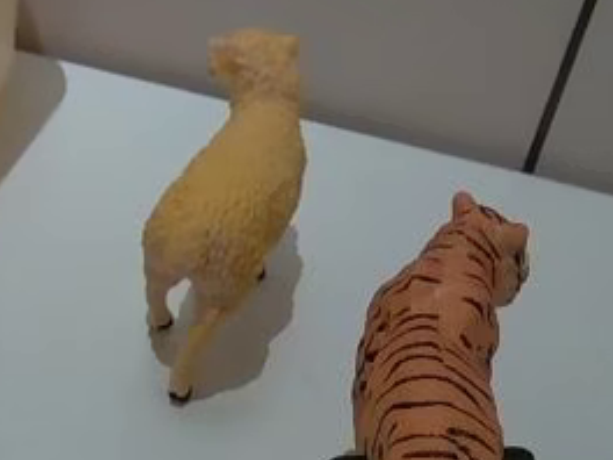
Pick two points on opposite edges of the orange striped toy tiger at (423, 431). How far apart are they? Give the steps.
Physical span ≈ 2.6 cm
Edges: (355, 429), (503, 434)
Span in the image = √((503 − 355)² + (434 − 429)²) = 148 px
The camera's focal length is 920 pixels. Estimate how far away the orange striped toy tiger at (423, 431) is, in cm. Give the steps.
Distance = focal length × physical span ÷ span in the image = 920 × 2.6 ÷ 148 = 16.2 cm
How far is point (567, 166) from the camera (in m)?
0.385
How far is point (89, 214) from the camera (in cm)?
28.0
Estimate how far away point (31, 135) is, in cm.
30.0
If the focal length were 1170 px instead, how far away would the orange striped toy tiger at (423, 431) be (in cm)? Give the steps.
Distance = focal length × physical span ÷ span in the image = 1170 × 2.6 ÷ 148 = 20.6 cm
